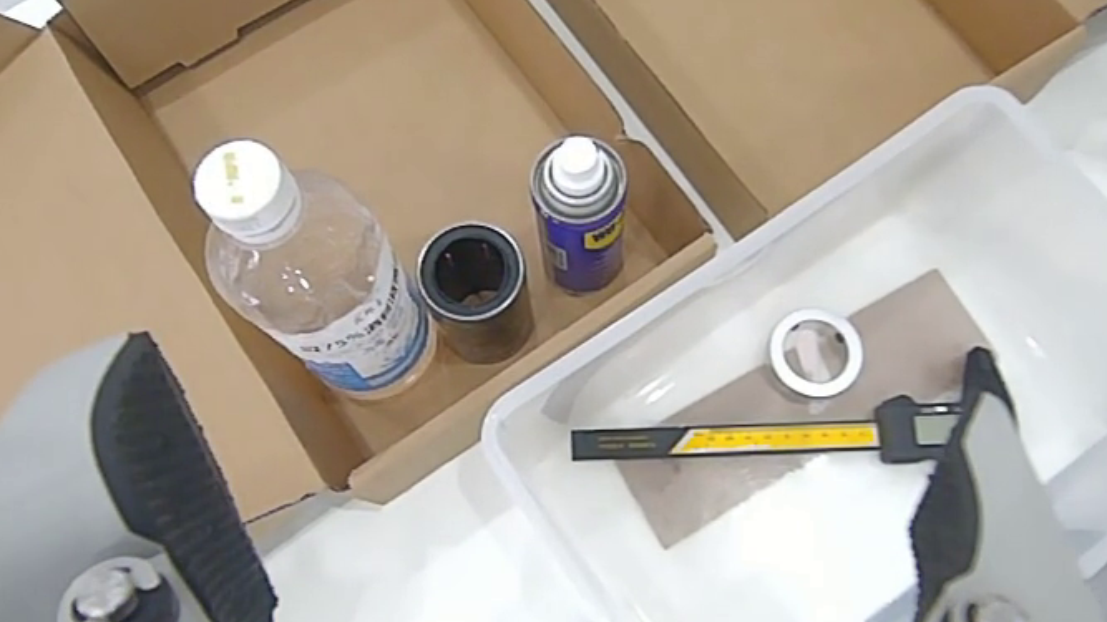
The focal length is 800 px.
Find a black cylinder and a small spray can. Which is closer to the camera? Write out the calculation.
Black cylinder: pixel (470, 272), depth ≈ 39.6 cm
Small spray can: pixel (580, 181), depth ≈ 34.3 cm
Comparison: 34.3 < 39.6
Closer: small spray can
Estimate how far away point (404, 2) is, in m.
0.491
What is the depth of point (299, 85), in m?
0.476
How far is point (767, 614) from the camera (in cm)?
40.1
